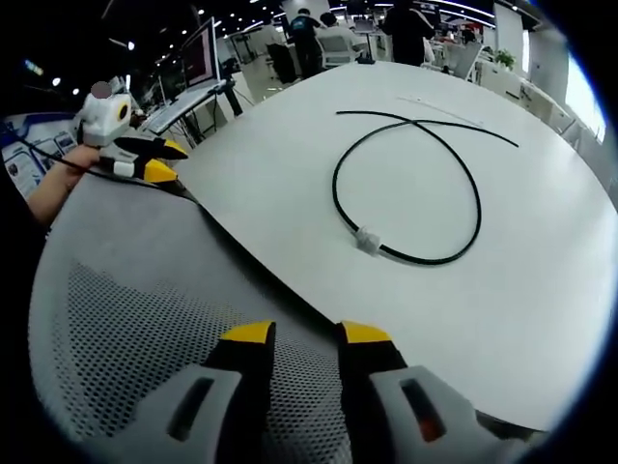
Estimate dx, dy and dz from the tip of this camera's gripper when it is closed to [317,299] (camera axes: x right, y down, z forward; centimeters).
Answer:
(0.4, 0.9, 9.0)

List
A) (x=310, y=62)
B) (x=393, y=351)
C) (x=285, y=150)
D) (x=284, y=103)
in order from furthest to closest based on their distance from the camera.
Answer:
(x=310, y=62)
(x=284, y=103)
(x=285, y=150)
(x=393, y=351)

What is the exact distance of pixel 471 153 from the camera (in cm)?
28.2

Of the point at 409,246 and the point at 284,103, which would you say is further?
the point at 284,103

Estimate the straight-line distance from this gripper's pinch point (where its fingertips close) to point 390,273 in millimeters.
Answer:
124

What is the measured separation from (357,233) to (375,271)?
0.052 m

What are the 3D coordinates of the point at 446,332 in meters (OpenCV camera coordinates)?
(0.144, 0.102, 0.161)

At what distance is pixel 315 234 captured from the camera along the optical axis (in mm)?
261

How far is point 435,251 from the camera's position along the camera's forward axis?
211 millimetres

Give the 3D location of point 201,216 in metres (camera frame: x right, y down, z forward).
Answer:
(-0.196, -0.034, 0.332)

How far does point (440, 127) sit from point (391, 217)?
0.301 meters

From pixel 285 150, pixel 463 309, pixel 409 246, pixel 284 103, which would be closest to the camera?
pixel 463 309

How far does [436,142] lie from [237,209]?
39.5 centimetres

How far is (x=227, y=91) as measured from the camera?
1.899 ft

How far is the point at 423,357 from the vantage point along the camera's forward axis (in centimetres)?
15.5

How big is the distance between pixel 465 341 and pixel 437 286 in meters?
0.075

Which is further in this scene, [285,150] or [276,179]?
[285,150]

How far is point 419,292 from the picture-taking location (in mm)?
192

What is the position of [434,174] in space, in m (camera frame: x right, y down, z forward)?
(0.199, -0.096, 0.273)

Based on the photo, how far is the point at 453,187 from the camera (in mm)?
253

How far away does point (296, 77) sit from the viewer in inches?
114.22

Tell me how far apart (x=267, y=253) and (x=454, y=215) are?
0.260 m

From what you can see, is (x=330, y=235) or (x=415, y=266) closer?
(x=415, y=266)

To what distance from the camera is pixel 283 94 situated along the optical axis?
616 millimetres

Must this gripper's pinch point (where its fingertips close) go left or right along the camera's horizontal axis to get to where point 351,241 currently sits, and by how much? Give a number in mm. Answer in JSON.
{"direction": "right", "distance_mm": 47}

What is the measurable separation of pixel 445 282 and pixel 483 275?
0.192 feet

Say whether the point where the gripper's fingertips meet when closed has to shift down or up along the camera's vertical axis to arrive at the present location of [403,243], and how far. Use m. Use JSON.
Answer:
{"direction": "up", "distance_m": 0.051}
